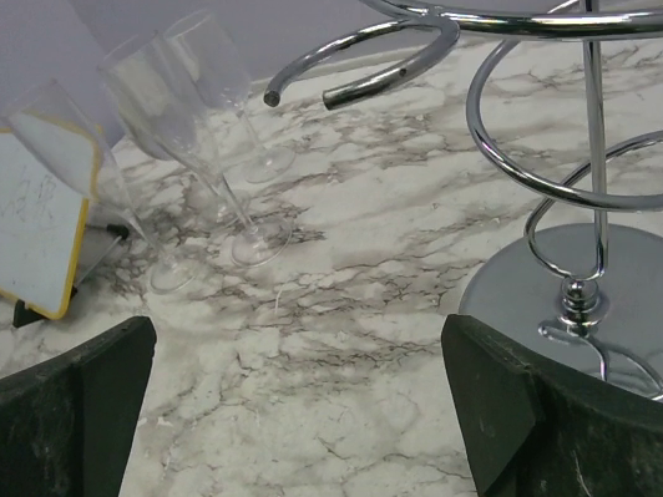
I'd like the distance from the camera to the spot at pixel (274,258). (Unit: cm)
46.6 cm
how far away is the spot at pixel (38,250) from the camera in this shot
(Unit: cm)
54.6 cm
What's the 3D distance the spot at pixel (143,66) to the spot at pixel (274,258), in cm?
20.8 cm
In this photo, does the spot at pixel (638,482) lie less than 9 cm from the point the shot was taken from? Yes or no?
yes
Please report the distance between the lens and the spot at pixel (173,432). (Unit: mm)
366 mm
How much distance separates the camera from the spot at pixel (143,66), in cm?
43.8 cm
